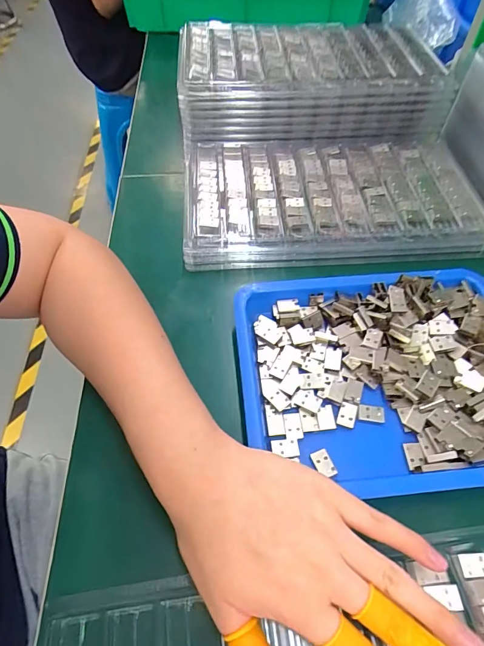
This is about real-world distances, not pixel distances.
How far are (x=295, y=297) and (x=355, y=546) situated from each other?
0.189 meters

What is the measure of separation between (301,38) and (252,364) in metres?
0.407

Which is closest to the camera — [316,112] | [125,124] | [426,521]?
[426,521]

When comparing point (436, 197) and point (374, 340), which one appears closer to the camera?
point (374, 340)

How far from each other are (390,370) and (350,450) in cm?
6.7

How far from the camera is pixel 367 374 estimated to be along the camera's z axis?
0.297 meters

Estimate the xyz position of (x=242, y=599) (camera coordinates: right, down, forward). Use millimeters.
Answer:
(0, 134, 191)

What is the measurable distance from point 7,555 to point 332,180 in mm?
476

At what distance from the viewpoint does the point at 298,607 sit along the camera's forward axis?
0.185 metres

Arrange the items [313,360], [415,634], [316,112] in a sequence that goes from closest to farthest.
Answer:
[415,634] < [313,360] < [316,112]

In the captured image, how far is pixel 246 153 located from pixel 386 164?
0.156 m

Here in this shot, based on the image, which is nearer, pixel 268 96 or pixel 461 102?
pixel 268 96

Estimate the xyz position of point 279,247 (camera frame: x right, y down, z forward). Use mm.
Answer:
(34, -69, 359)

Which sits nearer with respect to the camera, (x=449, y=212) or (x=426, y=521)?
(x=426, y=521)

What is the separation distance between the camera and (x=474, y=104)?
47.1cm

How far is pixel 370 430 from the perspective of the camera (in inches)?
10.85

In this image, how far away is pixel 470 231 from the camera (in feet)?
1.207

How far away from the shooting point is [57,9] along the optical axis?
108.8 centimetres

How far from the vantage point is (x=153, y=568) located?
0.757 ft

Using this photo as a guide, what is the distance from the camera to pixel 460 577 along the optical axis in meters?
0.225

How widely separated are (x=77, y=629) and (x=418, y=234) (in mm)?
390

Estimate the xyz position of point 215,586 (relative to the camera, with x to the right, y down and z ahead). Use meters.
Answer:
(-0.013, 0.132, 0.196)

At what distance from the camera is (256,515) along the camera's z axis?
202 mm
